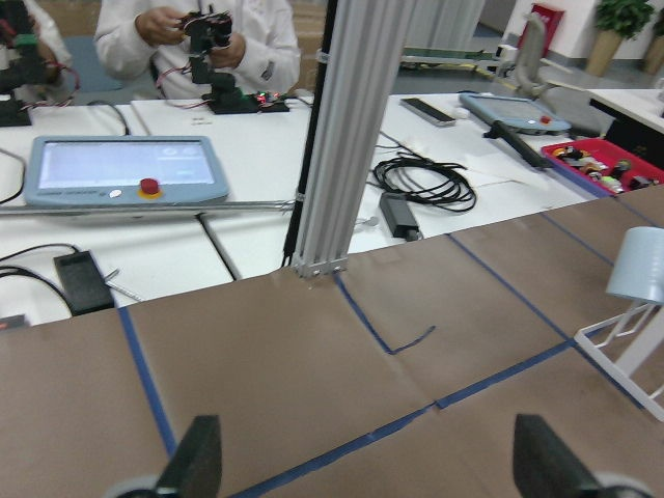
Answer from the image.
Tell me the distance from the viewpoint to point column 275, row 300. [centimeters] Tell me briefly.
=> Point column 275, row 300 sits 56cm from the camera.
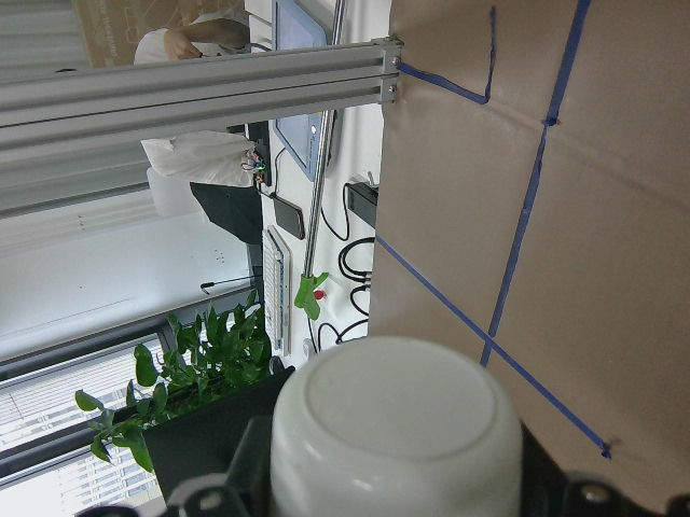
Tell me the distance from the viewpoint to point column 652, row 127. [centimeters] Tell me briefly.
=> Point column 652, row 127 sits 34cm from the camera.
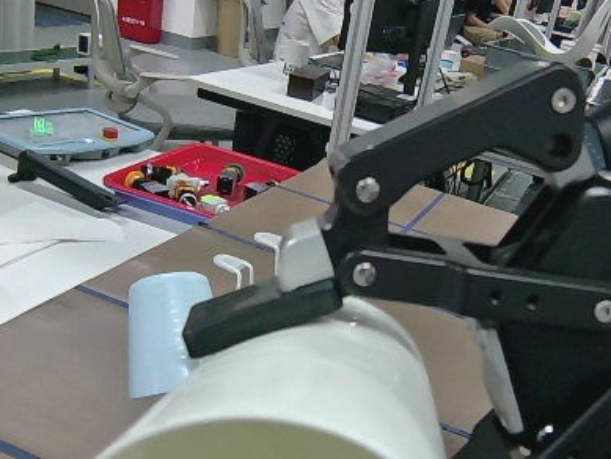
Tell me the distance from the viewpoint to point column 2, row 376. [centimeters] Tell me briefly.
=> Point column 2, row 376 sits 67cm from the camera.
